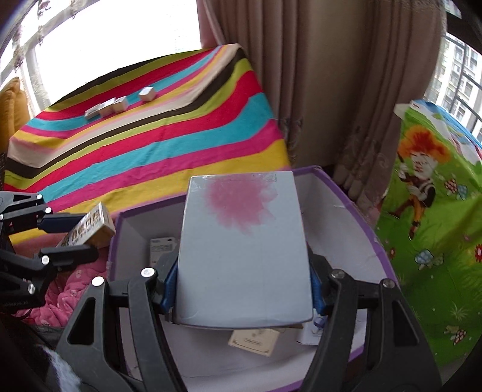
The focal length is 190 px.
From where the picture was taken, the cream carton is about 14.3 cm away.
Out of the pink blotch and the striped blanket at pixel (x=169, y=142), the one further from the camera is the striped blanket.
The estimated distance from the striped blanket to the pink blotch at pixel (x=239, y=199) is 22.9 cm.
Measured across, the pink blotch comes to 4.0 cm.
